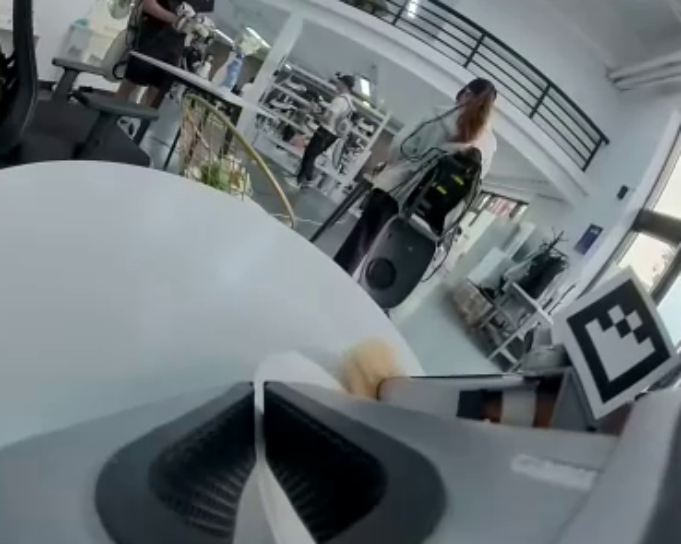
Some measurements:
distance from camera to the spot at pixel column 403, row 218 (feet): 4.3
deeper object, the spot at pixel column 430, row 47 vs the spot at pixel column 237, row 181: spot at pixel column 430, row 47
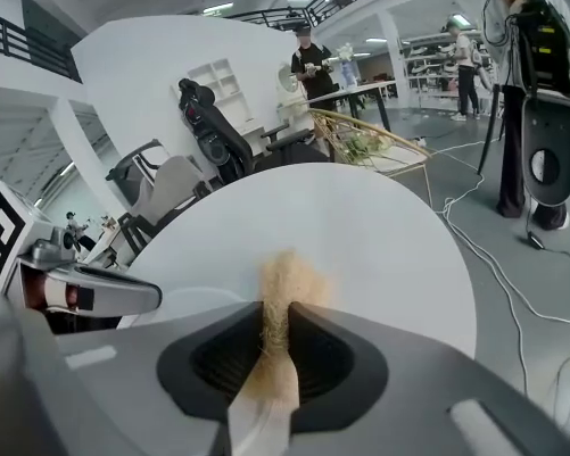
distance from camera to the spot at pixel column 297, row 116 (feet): 8.9
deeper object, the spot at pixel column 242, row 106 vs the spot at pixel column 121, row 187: spot at pixel column 242, row 106
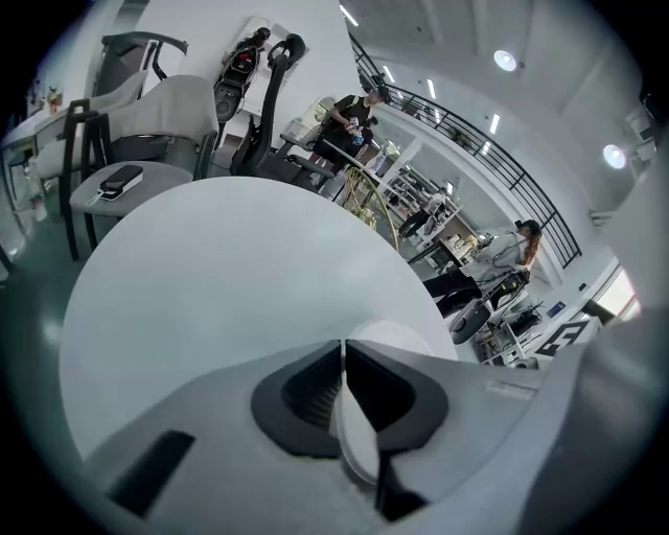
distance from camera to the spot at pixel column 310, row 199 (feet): 0.9
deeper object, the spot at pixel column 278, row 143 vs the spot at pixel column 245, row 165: spot at pixel column 278, row 143
